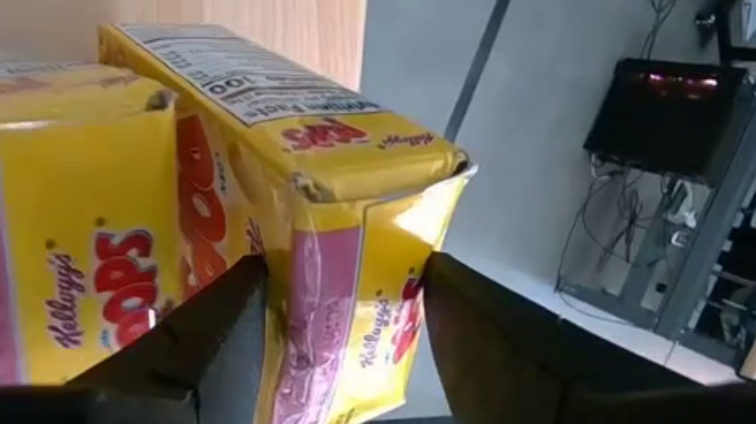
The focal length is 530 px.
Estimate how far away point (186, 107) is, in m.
0.121
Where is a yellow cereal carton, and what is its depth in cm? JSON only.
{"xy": [321, 183], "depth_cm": 9.0}
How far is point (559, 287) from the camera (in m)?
2.743
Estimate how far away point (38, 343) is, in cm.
11.4
